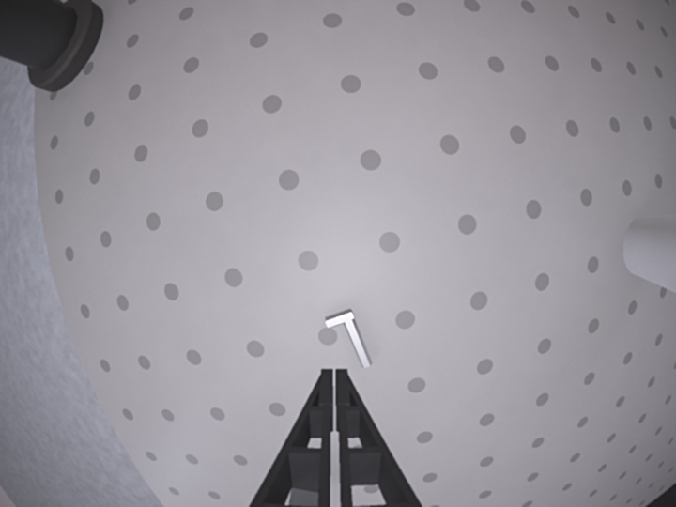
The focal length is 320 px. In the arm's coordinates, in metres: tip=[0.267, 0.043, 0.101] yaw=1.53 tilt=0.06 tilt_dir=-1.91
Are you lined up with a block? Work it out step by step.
Block: pixel (303, 496)
Spot straight below the gripper: (339, 331)
Error right in the picture ≈ -0.025 m
Error up in the picture ≈ -0.128 m
Picture right, in the arm's axes = (cos(yaw), sin(yaw)) = (cos(1.53), sin(1.53)) = (0.041, 0.999)
Picture up, in the arm's axes = (-sin(yaw), cos(yaw)) = (-0.999, 0.041)
Move = error right · picture right + error up · picture up = -0.025 · (0.041, 0.999) + (-0.128) · (-0.999, 0.041) = (0.127, -0.030) m
Goal = tip + move = (0.267, 0.043) + (0.127, -0.030) = (0.394, 0.013) m
Distance to move = √(0.127² + (-0.030)²) = 0.130 m
Lined up (within 0.02 m)? 0.130 ≥ 0.02, so no
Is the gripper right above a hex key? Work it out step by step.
Hex key: pixel (352, 334)
Spot straight below the gripper: (339, 331)
Error right in the picture ≈ 0.008 m
Error up in the picture ≈ 0.000 m
Picture right, in the arm's axes = (cos(yaw), sin(yaw)) = (cos(1.53), sin(1.53)) = (0.041, 0.999)
Picture up, in the arm's axes = (-sin(yaw), cos(yaw)) = (-0.999, 0.041)
Move = error right · picture right + error up · picture up = 0.008 · (0.041, 0.999) + 0.000 · (-0.999, 0.041) = (0.000, 0.008) m
Goal = tip + move = (0.267, 0.043) + (0.000, 0.008) = (0.267, 0.051) m
Distance to move = √(0.000² + 0.008²) = 0.008 m
Lined up (within 0.02 m)? 0.008 < 0.02, so yes
